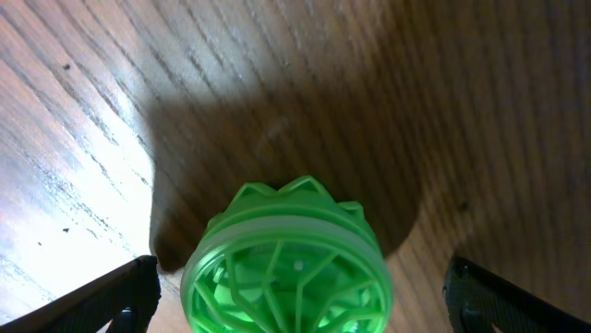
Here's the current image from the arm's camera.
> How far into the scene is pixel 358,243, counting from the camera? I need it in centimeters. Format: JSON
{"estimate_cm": 6.9}
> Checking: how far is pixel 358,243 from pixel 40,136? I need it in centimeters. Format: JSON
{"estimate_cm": 8.5}
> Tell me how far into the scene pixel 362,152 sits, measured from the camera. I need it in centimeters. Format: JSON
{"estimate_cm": 7.8}
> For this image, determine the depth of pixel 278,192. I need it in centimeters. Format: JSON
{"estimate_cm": 7.9}
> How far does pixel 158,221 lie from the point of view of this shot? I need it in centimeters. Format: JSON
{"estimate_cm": 8.9}
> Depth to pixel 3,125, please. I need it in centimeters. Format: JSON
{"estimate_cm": 7.5}
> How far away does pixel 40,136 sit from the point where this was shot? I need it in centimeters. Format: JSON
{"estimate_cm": 7.6}
